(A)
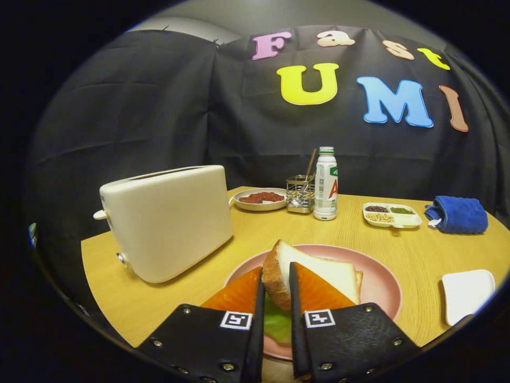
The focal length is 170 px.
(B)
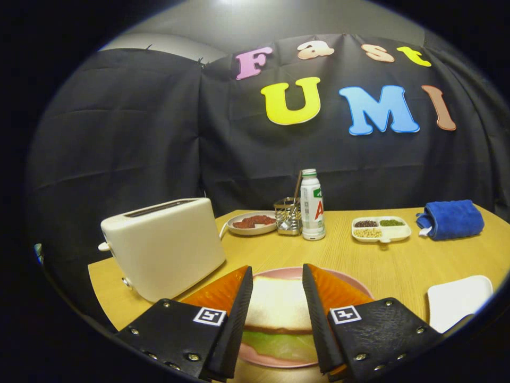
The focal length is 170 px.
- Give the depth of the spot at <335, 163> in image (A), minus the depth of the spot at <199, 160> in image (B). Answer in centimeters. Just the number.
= -64.4
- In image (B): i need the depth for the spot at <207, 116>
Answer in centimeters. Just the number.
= 96.4
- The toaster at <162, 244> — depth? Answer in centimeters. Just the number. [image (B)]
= 23.6
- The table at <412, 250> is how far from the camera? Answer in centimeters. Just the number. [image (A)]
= 21.1
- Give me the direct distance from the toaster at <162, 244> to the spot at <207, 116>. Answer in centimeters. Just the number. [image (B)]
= 97.3
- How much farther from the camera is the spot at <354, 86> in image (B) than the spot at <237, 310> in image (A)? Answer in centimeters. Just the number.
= 49.6
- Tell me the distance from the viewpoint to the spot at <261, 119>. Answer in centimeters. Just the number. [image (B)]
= 81.5
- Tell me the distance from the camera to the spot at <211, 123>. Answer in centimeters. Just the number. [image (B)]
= 95.4
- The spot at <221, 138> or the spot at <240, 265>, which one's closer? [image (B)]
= spot at <240, 265>
